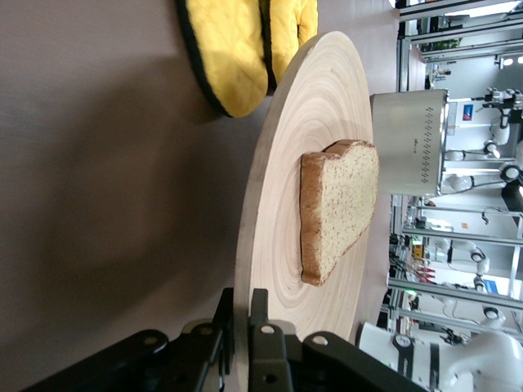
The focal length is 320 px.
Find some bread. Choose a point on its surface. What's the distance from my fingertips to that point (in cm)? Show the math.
Where the fingertips would meet: pixel (244, 319), depth ≈ 16.4 cm
Bread: pixel (338, 188), depth ≈ 27.5 cm
Forward = object depth − fingertip depth = 27.5 − 16.4 = 11.1 cm
Right of the fingertips ≈ 7.5 cm
Down from the fingertips ≈ -7.2 cm
Straight-line distance = √(forward² + right² + down²) = √(11.1² + 7.5² + (-7.2)²) = 15.2 cm
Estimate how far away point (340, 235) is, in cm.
29.3
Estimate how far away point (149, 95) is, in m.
0.194
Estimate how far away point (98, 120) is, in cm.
16.5
